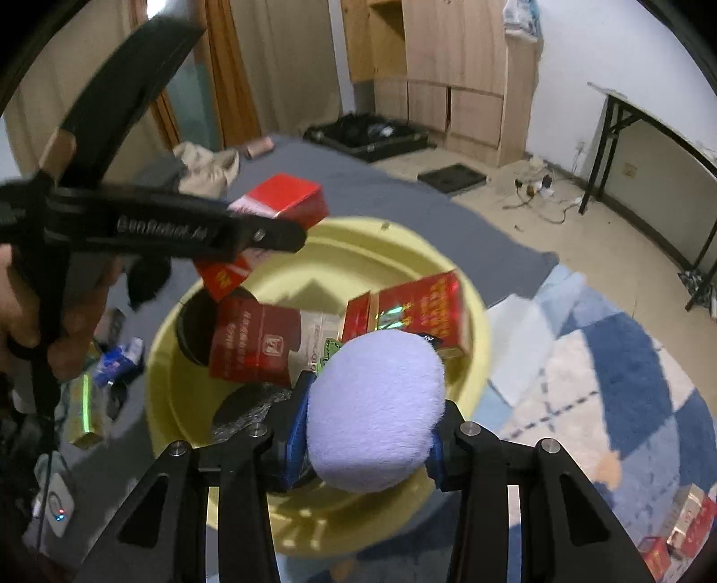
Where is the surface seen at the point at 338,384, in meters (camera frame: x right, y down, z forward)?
(-0.007, 0.026, 0.088)

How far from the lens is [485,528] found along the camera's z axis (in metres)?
0.040

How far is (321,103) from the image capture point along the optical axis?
1.660m

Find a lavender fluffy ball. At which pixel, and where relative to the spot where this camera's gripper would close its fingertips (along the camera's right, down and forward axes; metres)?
(376, 398), offset (0.004, -0.008, -0.049)

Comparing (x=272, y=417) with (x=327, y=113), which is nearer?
(x=272, y=417)

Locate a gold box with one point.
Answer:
(85, 412)

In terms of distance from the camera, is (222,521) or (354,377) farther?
(354,377)

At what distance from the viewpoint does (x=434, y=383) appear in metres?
0.084

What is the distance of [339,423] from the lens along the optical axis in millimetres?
80

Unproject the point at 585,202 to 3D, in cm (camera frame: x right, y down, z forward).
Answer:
(128.9, -58.8, 111.5)

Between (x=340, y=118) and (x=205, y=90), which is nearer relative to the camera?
(x=205, y=90)

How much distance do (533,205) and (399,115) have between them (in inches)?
47.85

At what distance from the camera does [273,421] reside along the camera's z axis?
0.266 ft

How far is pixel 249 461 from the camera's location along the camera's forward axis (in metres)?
0.061

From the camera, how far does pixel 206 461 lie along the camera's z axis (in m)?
0.064

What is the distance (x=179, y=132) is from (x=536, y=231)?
2.180 metres

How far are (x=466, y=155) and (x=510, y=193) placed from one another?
0.505 meters

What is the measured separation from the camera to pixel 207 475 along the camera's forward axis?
0.061 metres

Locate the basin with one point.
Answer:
(165, 403)

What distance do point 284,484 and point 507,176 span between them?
5.870 feet

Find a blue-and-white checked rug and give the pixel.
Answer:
[628, 367]
